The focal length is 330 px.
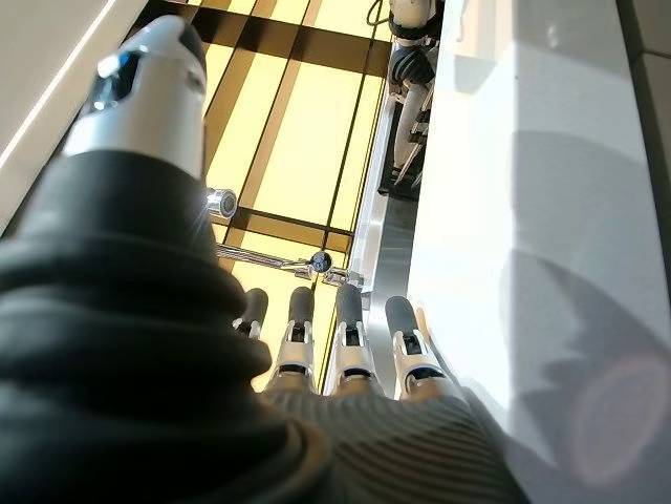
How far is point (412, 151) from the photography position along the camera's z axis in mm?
527

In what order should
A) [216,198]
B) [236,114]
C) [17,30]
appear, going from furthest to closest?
[236,114], [17,30], [216,198]

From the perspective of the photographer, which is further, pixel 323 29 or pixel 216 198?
pixel 323 29

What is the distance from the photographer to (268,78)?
96.1cm

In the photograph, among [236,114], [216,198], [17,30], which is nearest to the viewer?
[216,198]

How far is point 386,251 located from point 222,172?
0.467 meters

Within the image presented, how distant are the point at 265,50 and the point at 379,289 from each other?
0.840 meters

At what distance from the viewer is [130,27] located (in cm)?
91.5

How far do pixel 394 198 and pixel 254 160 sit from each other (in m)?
0.389

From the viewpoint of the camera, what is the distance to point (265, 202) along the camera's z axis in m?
0.797

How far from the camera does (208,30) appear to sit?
1.028 m

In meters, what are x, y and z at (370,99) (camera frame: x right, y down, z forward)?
(0.161, -0.379, 0.929)

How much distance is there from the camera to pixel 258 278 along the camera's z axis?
2.418ft

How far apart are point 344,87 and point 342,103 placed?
0.059 m

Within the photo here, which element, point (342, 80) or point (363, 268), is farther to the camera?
point (342, 80)

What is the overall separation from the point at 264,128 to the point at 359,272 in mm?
497

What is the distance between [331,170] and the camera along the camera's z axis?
0.836m

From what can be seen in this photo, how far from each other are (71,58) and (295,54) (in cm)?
57.3

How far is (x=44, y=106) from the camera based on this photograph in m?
0.750

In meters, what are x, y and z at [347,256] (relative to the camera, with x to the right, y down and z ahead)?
(0.075, 0.053, 0.723)

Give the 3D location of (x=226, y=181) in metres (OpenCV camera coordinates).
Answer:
(-0.218, -0.130, 0.816)

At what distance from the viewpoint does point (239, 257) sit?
2.169 ft
